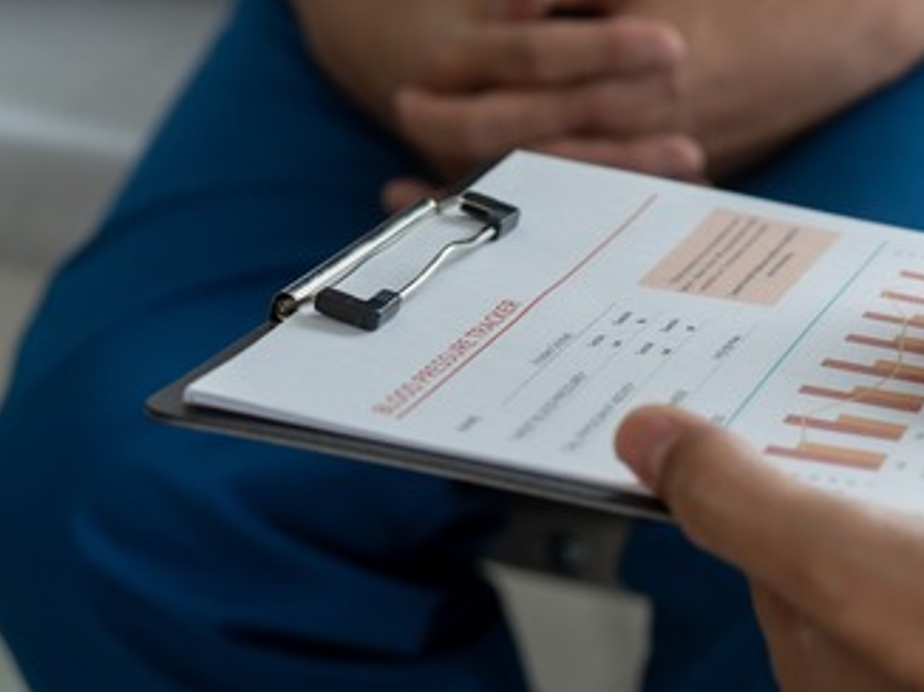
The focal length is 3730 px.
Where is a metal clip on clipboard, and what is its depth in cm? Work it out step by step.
Pixel: (384, 239)
Edge pixels: (273, 321), (505, 202)
Size in the image = √((505 - 273)² + (321 - 202)²) = 261 px
Real size ≈ 6.0 cm
Distance from the camera = focal length · real size / size in the image = 3730 · 6.0 / 261 = 85.7 cm
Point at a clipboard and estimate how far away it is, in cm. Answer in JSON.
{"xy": [863, 381], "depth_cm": 83.8}
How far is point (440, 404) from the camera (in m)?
0.81
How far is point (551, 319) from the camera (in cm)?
85.3
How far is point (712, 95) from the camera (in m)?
1.08
